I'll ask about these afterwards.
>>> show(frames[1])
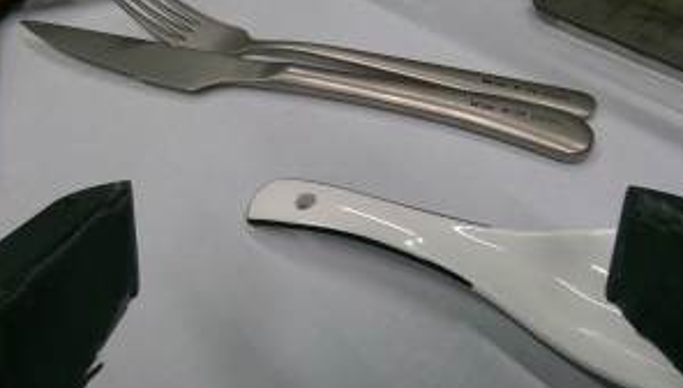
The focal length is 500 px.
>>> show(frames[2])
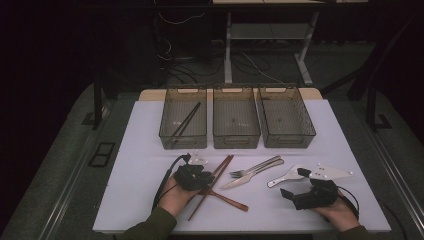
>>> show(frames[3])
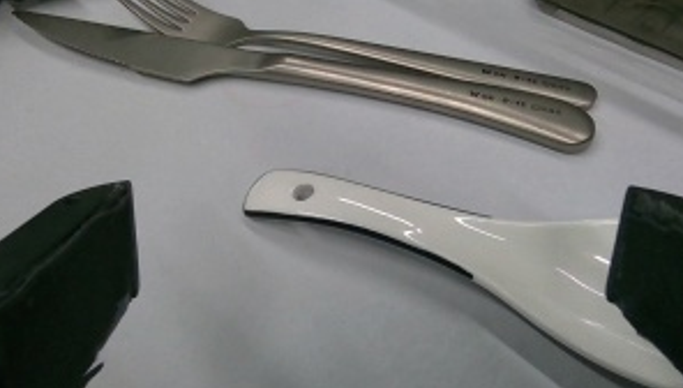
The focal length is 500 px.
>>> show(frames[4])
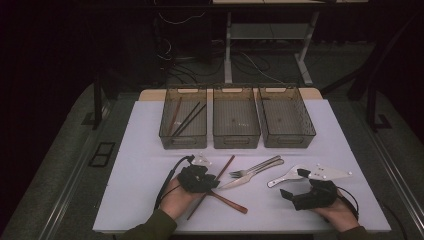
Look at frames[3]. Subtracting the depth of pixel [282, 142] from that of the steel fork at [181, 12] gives 4.0 cm.
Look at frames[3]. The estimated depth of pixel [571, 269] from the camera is 12.8 cm.
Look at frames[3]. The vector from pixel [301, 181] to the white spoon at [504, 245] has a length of 5.9 cm.
